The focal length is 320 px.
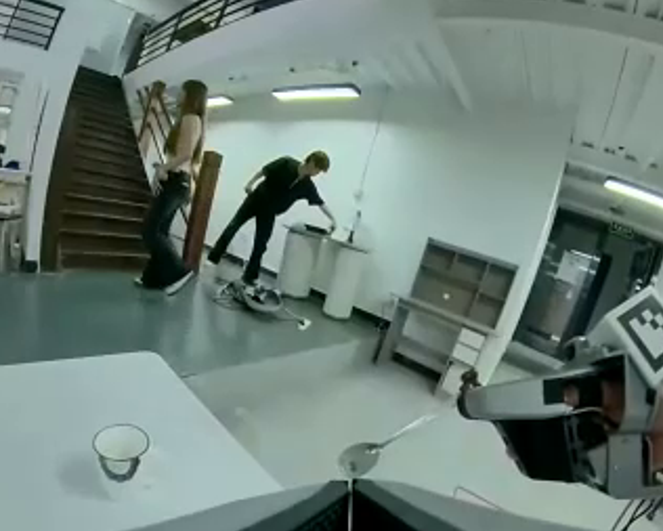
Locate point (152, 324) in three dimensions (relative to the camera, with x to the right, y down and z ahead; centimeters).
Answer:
(-113.0, 33.4, 184.1)

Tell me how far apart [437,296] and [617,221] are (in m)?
2.823

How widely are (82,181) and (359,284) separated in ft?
10.578

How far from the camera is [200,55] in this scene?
12.208ft

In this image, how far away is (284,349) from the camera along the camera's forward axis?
202.4 cm

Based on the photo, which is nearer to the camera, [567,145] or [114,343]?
[114,343]

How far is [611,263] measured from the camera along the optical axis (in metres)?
4.078

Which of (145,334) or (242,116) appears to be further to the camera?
(242,116)

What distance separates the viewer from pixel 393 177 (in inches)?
132.10

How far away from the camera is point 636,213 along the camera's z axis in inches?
121.14

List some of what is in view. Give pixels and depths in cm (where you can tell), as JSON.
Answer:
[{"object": "cup", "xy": [124, 452], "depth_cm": 34.0}, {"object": "held spoon", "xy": [391, 443]}]

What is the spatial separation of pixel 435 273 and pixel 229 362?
208.5cm

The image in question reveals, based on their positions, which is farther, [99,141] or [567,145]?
[99,141]

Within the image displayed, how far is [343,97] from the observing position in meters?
3.826

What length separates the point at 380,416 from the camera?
1990 millimetres

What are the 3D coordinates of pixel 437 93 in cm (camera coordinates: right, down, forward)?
(108.8, -187.8, 318.5)

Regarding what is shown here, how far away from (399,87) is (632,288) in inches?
181.46

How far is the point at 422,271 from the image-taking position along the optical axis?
302.7 cm
